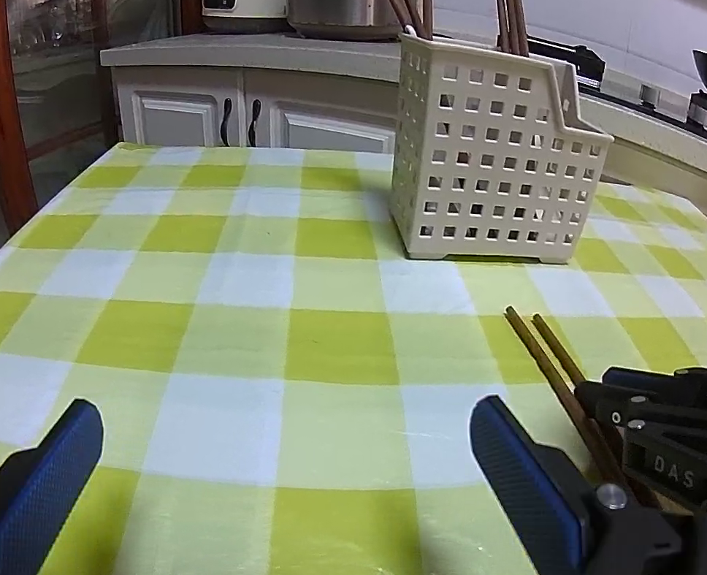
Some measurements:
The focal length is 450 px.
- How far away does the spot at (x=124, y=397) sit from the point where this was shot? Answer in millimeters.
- ~191 mm
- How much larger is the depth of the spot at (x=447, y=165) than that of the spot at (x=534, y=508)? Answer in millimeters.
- ~192 mm
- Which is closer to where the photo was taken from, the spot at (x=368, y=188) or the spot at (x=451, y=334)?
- the spot at (x=451, y=334)
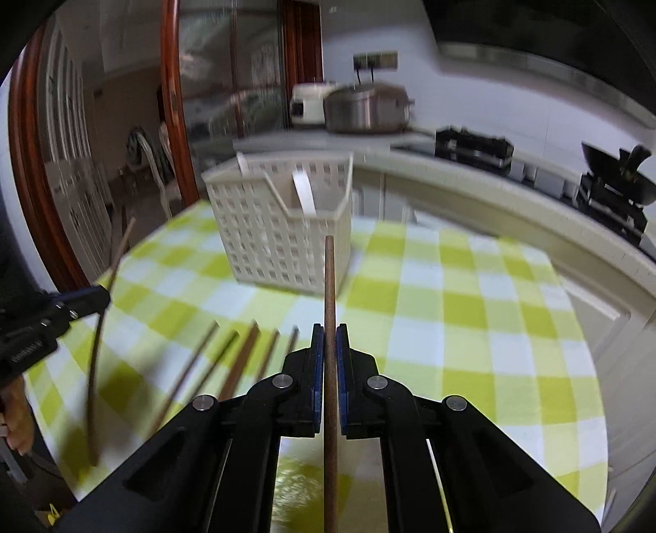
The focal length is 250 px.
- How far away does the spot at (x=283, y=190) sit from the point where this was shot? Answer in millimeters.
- ~300 mm
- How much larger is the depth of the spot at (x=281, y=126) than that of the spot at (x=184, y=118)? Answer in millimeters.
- ~446 mm
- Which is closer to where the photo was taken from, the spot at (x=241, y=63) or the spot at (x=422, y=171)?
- the spot at (x=422, y=171)
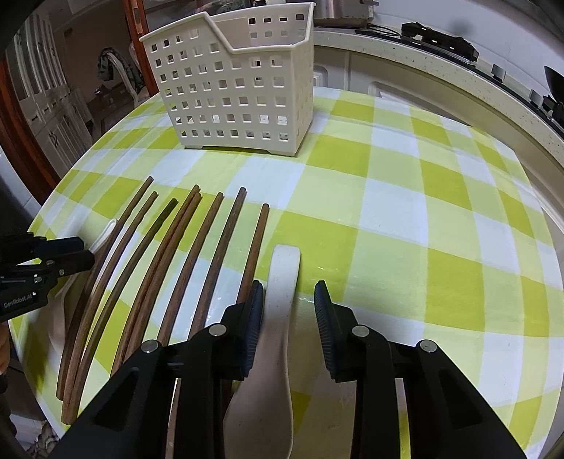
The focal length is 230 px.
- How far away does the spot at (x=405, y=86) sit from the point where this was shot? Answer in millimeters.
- ~347 mm
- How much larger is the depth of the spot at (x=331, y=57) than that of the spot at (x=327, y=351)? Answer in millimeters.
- ~347 mm
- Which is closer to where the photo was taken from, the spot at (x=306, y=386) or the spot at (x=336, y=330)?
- the spot at (x=336, y=330)
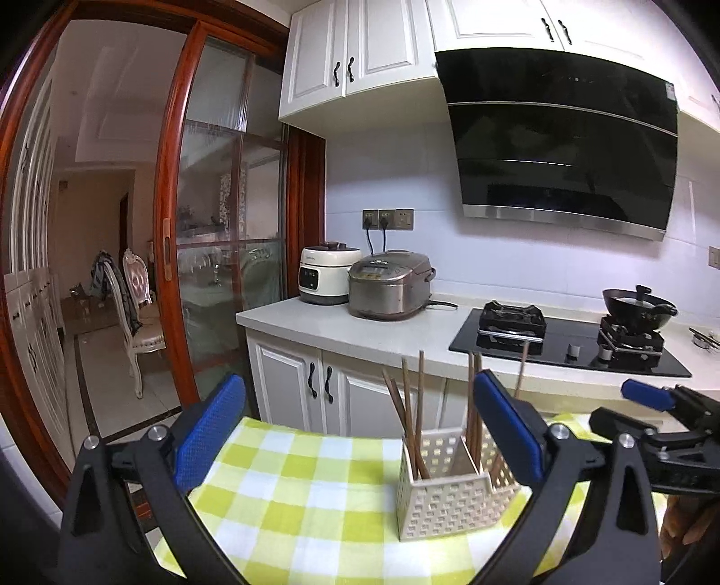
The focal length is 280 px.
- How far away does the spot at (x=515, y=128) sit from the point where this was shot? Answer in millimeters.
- ~678 mm
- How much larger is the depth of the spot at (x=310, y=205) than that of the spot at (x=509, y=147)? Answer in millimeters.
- ~669 mm
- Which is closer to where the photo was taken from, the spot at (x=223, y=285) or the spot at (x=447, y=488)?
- the spot at (x=447, y=488)
